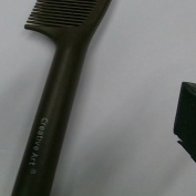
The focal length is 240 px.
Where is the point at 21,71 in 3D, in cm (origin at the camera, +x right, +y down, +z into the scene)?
(-5.0, -1.7, 15.2)

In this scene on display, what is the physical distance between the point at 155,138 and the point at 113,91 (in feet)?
0.122

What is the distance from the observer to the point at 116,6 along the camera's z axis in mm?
171

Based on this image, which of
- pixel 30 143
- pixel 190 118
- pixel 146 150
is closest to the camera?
pixel 190 118

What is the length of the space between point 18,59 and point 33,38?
1.8cm

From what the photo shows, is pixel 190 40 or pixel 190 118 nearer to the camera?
pixel 190 118

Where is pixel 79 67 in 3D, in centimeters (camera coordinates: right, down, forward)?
(-1.2, -1.9, 14.4)

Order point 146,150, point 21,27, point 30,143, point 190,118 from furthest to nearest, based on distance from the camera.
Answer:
point 21,27 > point 146,150 > point 30,143 > point 190,118

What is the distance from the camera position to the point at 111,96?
15.0 centimetres

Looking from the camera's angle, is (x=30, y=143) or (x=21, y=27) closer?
(x=30, y=143)

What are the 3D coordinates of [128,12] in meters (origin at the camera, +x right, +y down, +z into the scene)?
(0.021, -0.059, 0.169)

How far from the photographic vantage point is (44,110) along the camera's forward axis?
12.8 cm

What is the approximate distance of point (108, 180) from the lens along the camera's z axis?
0.442 ft

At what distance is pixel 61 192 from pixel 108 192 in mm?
25

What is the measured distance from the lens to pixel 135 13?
0.556 feet

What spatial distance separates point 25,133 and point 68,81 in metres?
0.041

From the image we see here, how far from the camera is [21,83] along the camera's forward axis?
15.0 centimetres

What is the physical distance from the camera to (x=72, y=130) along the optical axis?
5.60 inches

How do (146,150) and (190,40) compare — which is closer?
(146,150)

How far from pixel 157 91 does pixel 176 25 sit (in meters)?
0.049

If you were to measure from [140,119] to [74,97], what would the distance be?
0.041 m

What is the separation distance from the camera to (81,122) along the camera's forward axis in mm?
144

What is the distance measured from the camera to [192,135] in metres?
0.094
